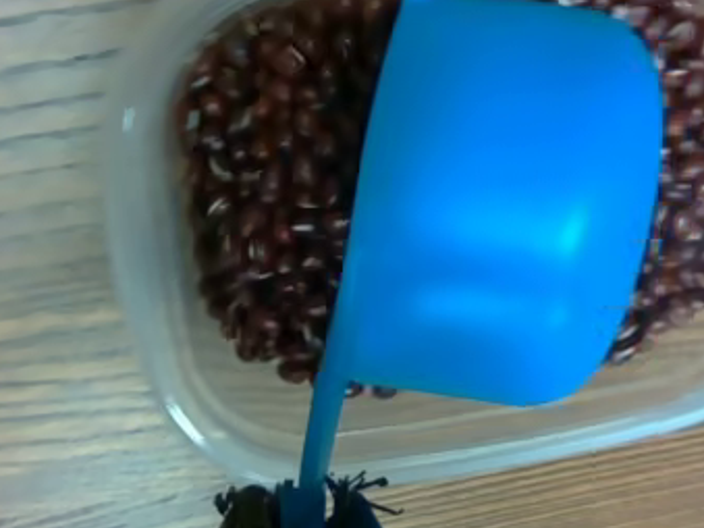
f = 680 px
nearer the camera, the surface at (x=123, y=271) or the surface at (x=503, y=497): the surface at (x=123, y=271)
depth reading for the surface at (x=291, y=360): 17.3 cm
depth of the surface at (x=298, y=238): 15.7 cm
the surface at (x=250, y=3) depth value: 17.6 cm
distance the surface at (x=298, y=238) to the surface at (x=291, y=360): 3.5 cm
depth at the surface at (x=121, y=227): 19.2 cm
